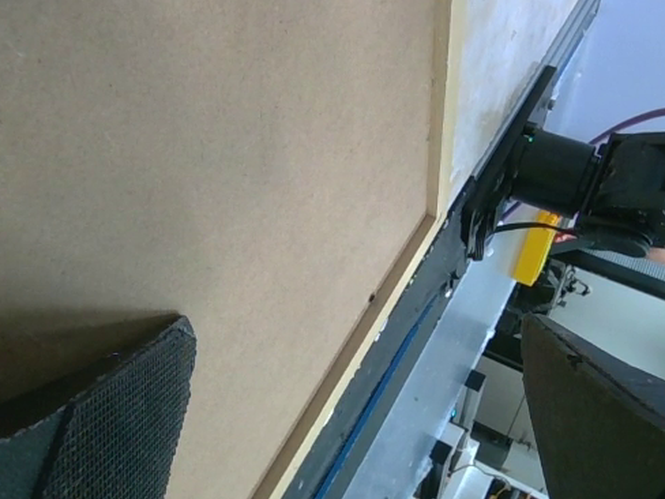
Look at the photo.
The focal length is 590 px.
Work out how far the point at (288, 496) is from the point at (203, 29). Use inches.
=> approx. 10.1 inches
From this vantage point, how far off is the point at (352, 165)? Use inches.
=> approx. 8.6 inches
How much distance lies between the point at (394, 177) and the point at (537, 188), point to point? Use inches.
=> approx. 9.8 inches
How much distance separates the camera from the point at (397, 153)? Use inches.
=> approx. 10.1 inches
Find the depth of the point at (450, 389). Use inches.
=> approx. 29.1 inches
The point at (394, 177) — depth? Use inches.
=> approx. 10.4 inches
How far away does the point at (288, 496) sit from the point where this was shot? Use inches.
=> approx. 12.3 inches
